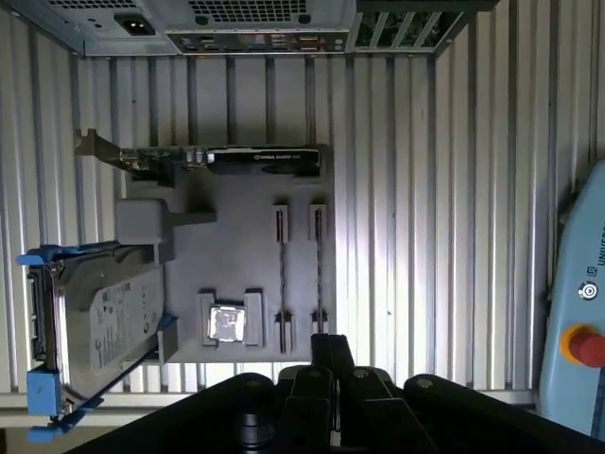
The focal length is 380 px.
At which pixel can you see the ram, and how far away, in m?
(281, 270), 0.367 m

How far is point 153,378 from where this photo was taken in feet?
1.27

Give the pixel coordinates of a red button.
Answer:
(586, 345)

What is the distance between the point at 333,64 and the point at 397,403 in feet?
1.11

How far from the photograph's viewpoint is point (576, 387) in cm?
34.0

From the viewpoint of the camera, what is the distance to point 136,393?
39.0 centimetres

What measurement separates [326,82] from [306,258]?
17.3 centimetres

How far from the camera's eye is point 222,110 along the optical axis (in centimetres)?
36.9

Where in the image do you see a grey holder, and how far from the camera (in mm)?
(237, 256), 369 mm

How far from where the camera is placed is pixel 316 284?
370 millimetres

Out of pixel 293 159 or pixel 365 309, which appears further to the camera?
pixel 365 309

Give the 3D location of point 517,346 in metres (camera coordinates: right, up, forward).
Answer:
(0.220, -0.119, 0.380)

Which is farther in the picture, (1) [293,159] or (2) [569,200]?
(2) [569,200]

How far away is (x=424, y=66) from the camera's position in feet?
1.19

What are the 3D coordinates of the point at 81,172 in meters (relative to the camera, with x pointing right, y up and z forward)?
(-0.224, 0.059, 0.375)

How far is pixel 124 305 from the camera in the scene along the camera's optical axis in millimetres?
297

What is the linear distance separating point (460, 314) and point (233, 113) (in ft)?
1.00

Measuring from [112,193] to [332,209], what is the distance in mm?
222

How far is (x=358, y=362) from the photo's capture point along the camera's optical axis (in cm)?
38.1

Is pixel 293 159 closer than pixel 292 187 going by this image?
Yes
